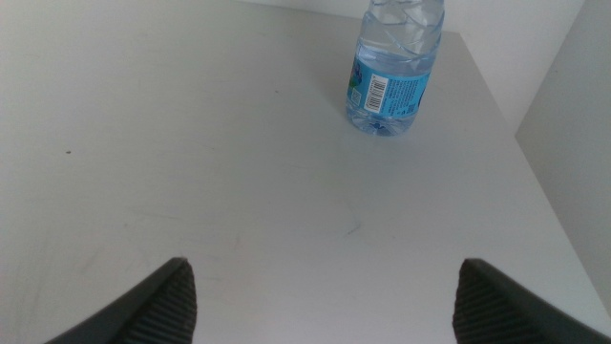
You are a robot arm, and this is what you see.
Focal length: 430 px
Prompt: Calculate the distance from the spot at pixel (337, 35) to the spot at pixel (308, 56). Give it in m.
Response: 0.074

Prompt: Calculate the distance from the spot at pixel (200, 250) to the spot at pixel (567, 122). Give it in m.
Response: 0.493

Prompt: Calculate the distance from the spot at pixel (202, 26) to the spot at pixel (284, 126). Give it in m.
Response: 0.208

